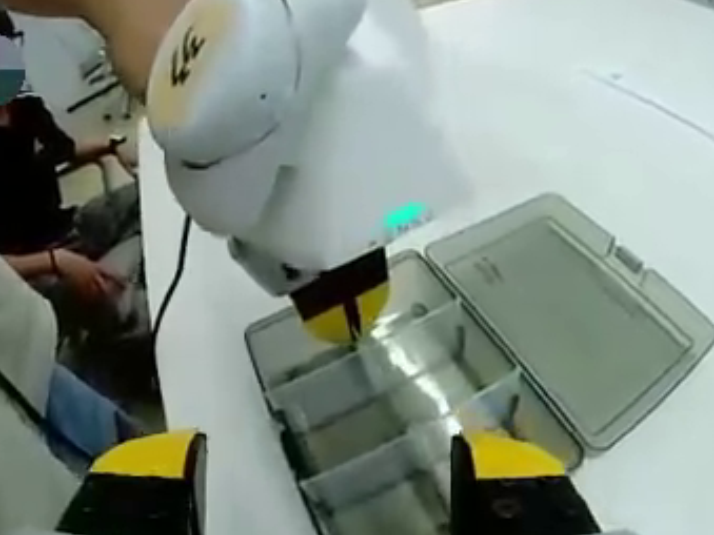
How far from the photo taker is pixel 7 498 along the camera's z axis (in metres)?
0.130

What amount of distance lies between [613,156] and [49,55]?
422.2 centimetres

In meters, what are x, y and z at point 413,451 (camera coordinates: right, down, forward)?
(0.029, 0.088, 0.200)

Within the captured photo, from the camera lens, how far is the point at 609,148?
1.228 feet

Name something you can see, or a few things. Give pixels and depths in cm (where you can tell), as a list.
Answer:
- box [415,432]: 18.7 cm
- person [5,159]

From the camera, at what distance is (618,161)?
1.176 feet

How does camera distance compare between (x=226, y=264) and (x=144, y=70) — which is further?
(x=226, y=264)

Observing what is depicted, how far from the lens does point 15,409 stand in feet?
0.551

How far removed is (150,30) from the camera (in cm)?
12.2

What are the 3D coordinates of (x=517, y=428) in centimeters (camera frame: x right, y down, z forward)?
(8.8, 8.7, 22.0)

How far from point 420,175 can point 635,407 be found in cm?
18.4

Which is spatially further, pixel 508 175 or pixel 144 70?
pixel 508 175

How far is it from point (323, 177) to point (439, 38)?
0.687 metres

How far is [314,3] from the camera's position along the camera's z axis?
2.71 inches

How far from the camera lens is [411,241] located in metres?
0.346

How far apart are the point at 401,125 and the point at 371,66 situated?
0.015 m

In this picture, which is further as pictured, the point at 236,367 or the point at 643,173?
the point at 643,173

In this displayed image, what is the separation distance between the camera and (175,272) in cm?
36.7
